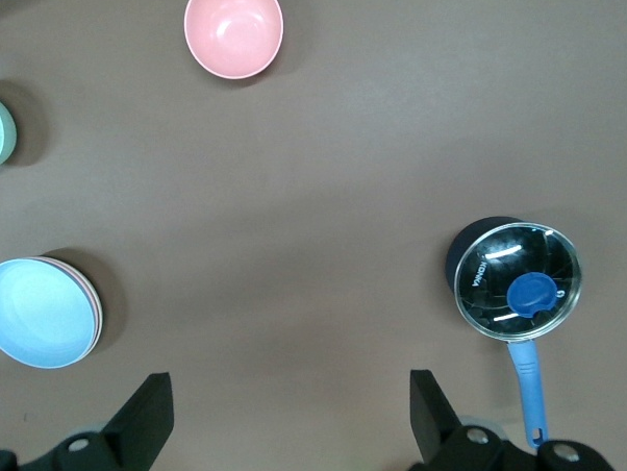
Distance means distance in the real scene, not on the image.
The segment joining pixel (272, 253) and pixel (476, 87) has a length of 399mm.
Of pixel (476, 87) and pixel (151, 360), the lower depth value goes to pixel (476, 87).
Relative to the camera, pixel (367, 151) sits at a depth of 612mm.
